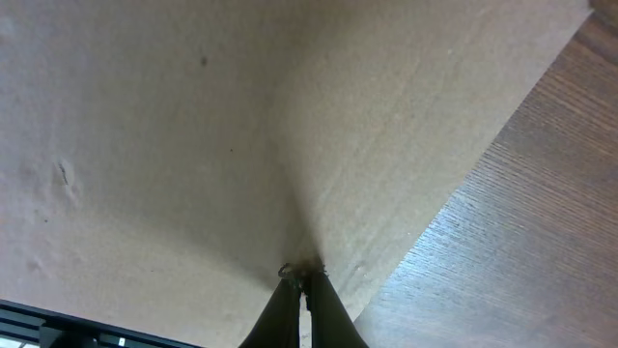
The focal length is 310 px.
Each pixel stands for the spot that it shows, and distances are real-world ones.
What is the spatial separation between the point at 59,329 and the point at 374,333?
274 millimetres

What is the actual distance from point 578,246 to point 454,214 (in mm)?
105

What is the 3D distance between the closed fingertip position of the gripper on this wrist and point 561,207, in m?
0.21

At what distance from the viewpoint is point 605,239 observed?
228 millimetres

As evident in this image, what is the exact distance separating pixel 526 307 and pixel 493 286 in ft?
0.15

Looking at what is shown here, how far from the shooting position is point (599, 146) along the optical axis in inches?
7.50

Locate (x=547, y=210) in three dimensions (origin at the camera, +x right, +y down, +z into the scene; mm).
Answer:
(168, 26, 216)

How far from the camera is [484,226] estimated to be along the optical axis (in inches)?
8.84

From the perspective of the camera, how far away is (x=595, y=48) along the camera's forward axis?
6.41 inches

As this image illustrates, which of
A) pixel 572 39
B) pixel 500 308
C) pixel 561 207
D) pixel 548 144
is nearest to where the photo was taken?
pixel 572 39

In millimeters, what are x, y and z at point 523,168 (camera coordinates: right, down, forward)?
(140, -3, 199)

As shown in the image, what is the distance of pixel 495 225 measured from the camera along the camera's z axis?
0.22 m

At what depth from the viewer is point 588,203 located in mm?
212

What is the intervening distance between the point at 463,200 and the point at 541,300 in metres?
0.14

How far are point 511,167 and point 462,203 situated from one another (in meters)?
0.04

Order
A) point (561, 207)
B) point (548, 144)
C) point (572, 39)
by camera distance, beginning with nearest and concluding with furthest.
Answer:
point (572, 39) < point (548, 144) < point (561, 207)

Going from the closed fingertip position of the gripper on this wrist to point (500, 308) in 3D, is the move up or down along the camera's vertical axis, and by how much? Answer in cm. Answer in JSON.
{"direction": "down", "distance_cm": 8.4}

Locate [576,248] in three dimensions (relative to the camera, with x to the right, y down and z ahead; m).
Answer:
(0.204, 0.057, 0.234)

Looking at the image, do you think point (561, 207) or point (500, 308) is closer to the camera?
point (561, 207)

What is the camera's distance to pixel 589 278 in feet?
0.82

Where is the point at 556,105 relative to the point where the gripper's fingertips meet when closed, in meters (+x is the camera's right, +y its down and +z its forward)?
(0.144, -0.074, 0.084)

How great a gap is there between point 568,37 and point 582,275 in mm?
197

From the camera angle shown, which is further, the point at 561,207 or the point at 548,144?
the point at 561,207

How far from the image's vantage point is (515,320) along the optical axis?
27.8cm

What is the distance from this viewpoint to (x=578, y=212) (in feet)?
0.71
